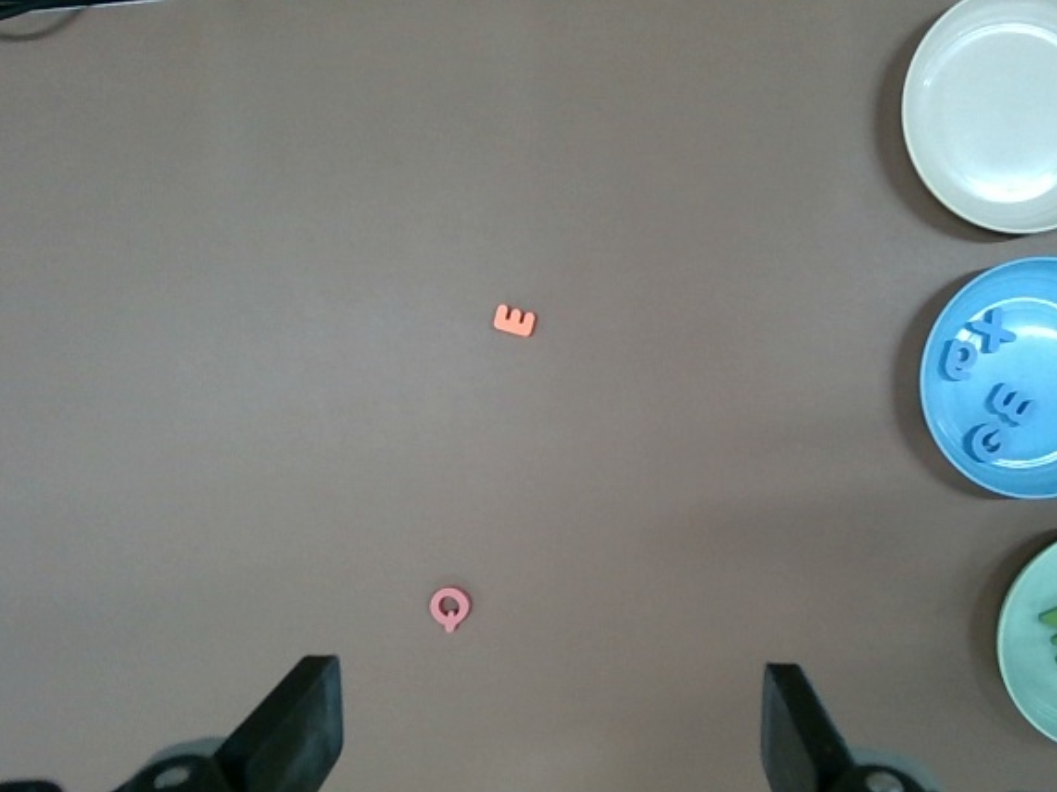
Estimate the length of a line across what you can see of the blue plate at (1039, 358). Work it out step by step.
Actual size ≈ 19.6 cm
Opposite edges: (1040, 258), (1040, 496)
Size in pixels = 496 − 258 = 238 px
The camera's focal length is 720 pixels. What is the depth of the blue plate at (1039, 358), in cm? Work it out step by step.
Depth = focal length × actual size ÷ size in pixels = 720 × 19.6 ÷ 238 = 59.3 cm
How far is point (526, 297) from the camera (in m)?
0.60
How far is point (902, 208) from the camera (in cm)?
60.0
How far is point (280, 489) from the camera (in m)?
0.61
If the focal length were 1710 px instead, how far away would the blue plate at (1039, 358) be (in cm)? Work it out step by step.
Depth = focal length × actual size ÷ size in pixels = 1710 × 19.6 ÷ 238 = 140.8 cm
